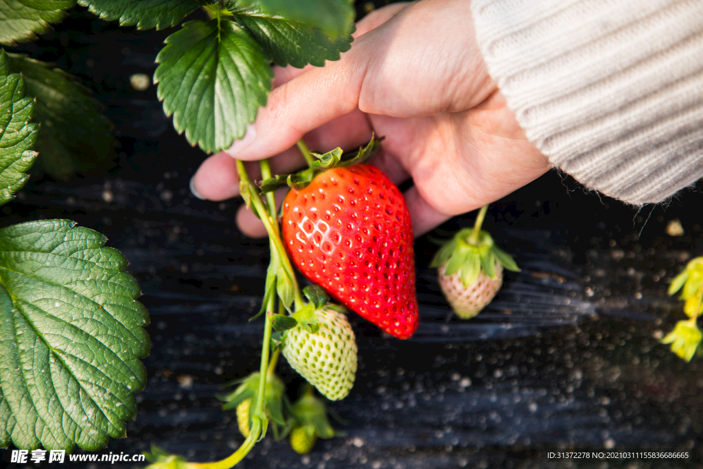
In the real world, how long is the small green unripe strawberry at pixel x=323, y=351 in metres? No need to be exact.
0.03 m
Tell me how wide the large green leaf at pixel x=211, y=82 is. Measure in metres. No need to be exact.
0.03 m
Longest visible extent of the strawberry calyx at pixel x=321, y=167 in metres? No need to be exact.
0.04 m
